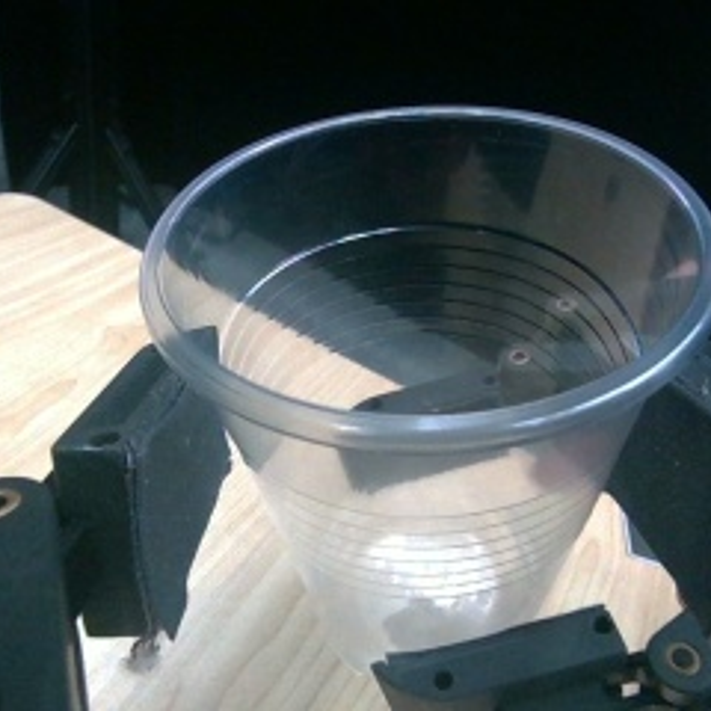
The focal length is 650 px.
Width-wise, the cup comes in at 7 cm.
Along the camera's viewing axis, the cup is 14 cm out.
